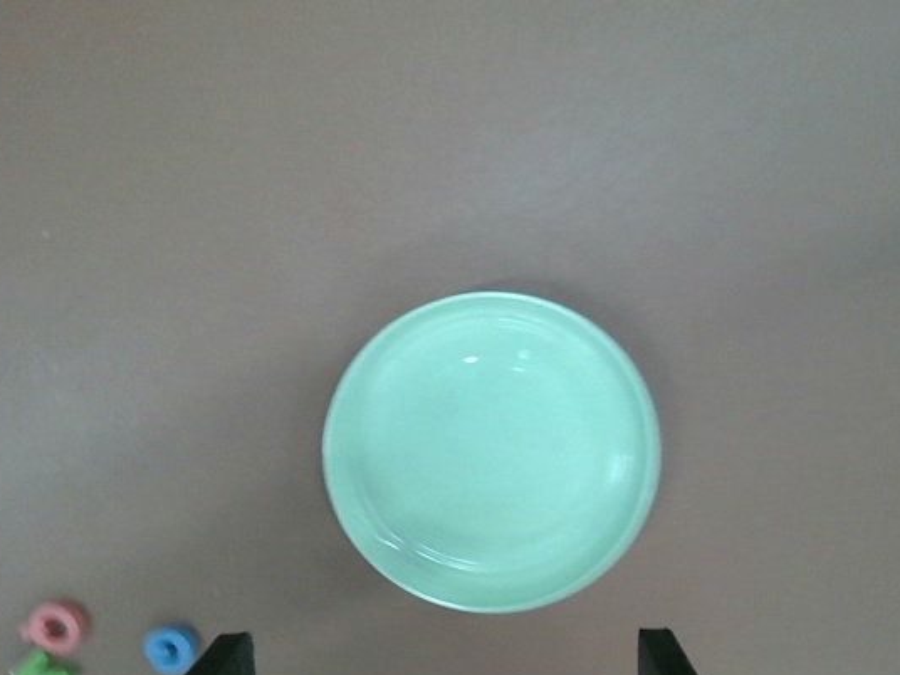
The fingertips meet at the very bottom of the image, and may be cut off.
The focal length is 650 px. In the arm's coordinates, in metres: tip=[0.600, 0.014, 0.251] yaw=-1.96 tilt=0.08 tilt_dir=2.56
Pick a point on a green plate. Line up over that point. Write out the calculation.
Green plate: at (491, 449)
Going straight down, the gripper lands at: (473, 424)
Gap right in the picture ≈ 0.011 m
Gap up in the picture ≈ -0.015 m
Picture right, in the arm's axes = (cos(yaw), sin(yaw)) = (cos(-1.96), sin(-1.96)) = (-0.379, -0.925)
Picture up, in the arm's axes = (-sin(yaw), cos(yaw)) = (0.925, -0.379)
Move = gap right × picture right + gap up × picture up = 0.011 × (-0.379, -0.925) + (-0.015) × (0.925, -0.379) = (-0.018, -0.004) m
New position = tip + move = (0.600, 0.014) + (-0.018, -0.004) = (0.582, 0.010) m
Length of the move = √((-0.018)² + (-0.004)²) = 0.018 m
Lined up before the move (within 0.02 m)? 0.018 < 0.02, so yes
